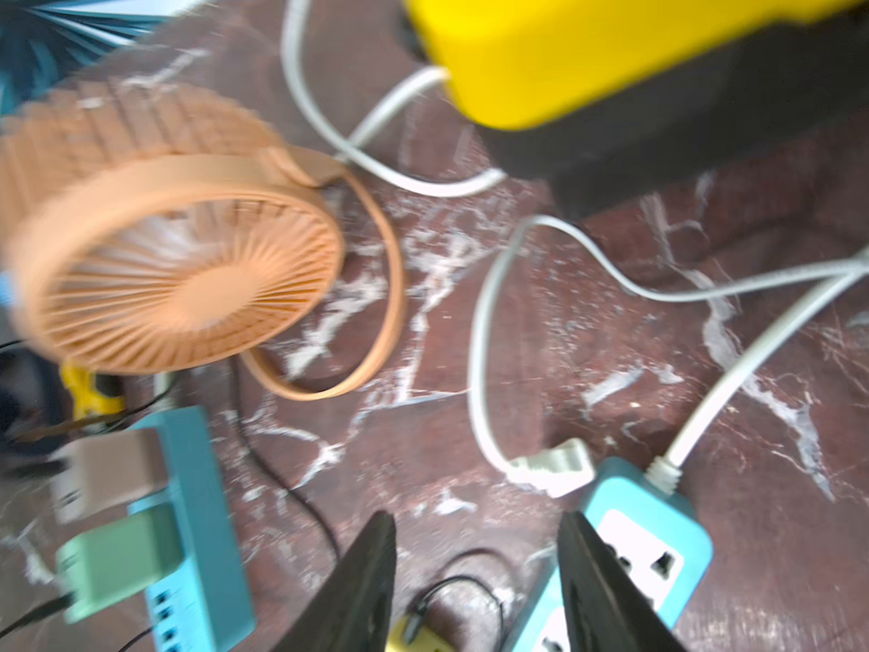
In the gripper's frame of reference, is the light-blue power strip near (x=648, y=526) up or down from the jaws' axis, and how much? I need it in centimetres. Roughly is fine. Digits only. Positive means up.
-6
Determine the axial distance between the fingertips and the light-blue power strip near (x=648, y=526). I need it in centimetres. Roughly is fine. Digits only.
4
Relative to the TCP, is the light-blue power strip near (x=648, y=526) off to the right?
Yep
